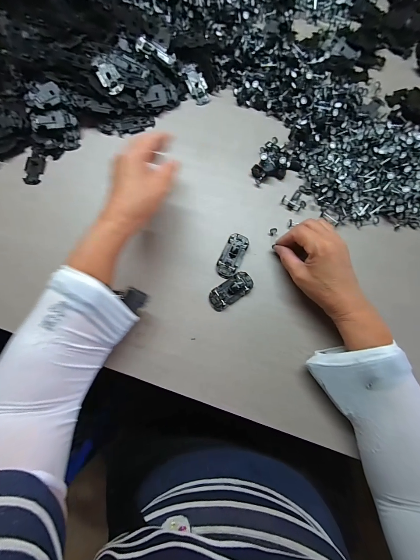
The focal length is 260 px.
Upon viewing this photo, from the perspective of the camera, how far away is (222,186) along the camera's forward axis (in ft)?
1.35

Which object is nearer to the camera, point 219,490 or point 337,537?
point 219,490

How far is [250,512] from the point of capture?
0.976 ft

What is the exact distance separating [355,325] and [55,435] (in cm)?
33.4

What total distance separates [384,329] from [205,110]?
431 mm

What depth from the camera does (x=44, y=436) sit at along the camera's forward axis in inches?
9.22

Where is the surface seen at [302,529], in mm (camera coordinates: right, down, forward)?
(104, 279, 288)

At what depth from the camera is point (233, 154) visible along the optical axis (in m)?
0.41

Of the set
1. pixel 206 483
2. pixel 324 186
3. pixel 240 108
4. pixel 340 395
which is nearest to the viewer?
pixel 340 395

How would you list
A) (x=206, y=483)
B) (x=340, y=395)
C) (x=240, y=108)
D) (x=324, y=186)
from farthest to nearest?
(x=240, y=108), (x=324, y=186), (x=206, y=483), (x=340, y=395)

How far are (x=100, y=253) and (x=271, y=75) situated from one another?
0.41 meters

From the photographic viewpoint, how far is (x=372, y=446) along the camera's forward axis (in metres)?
0.29

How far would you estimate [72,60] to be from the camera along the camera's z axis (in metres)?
0.40

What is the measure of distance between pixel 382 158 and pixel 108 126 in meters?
0.43

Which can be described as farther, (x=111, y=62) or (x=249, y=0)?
(x=249, y=0)

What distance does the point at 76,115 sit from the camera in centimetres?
41.5

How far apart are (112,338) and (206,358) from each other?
0.12 m

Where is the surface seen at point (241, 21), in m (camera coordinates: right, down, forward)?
(0.057, -0.470, 0.468)

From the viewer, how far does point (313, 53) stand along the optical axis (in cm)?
45.0

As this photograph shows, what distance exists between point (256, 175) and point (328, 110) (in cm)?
15.0

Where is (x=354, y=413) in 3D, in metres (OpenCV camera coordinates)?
(0.165, 0.154, 0.296)

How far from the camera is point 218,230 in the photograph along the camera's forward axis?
397 mm

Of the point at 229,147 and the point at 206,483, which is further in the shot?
the point at 229,147
